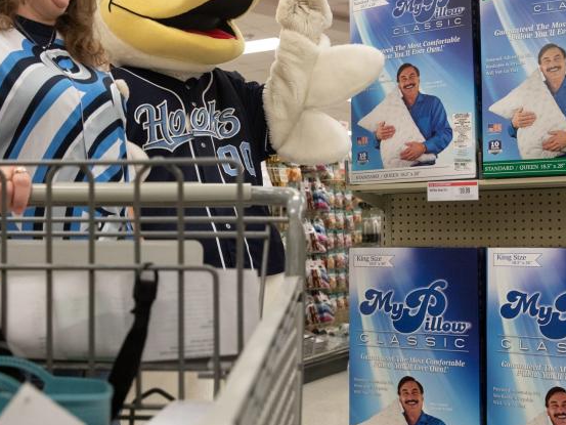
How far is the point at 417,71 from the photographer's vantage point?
2399 mm

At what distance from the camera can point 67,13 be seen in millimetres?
1727

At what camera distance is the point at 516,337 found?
223 centimetres

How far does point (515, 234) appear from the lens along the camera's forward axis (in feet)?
8.60

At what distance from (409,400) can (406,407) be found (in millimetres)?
22

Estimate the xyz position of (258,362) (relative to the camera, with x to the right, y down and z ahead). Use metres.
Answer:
(-0.02, 0.12, 0.63)

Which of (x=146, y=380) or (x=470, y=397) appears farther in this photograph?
(x=470, y=397)

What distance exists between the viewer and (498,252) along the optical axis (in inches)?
89.0

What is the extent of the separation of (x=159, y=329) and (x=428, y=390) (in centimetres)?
158

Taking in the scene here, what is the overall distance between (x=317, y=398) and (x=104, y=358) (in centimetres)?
424

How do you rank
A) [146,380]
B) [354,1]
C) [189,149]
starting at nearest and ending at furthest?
1. [146,380]
2. [189,149]
3. [354,1]

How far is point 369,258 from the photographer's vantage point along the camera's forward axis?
2.44m

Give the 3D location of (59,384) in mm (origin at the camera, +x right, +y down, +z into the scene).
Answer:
(-219, 169, 768)

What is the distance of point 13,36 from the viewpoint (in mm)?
1480

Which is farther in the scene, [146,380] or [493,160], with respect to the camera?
[493,160]

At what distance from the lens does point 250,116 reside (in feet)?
7.77

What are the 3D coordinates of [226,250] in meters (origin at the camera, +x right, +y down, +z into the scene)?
(-0.14, 0.09, 1.97)

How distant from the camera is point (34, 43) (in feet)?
5.01

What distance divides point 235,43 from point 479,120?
75 cm

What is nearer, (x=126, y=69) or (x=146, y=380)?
(x=146, y=380)

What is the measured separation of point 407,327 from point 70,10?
1.32 meters

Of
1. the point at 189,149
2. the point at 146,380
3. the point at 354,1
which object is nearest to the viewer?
the point at 146,380

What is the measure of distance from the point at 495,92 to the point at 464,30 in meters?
0.21
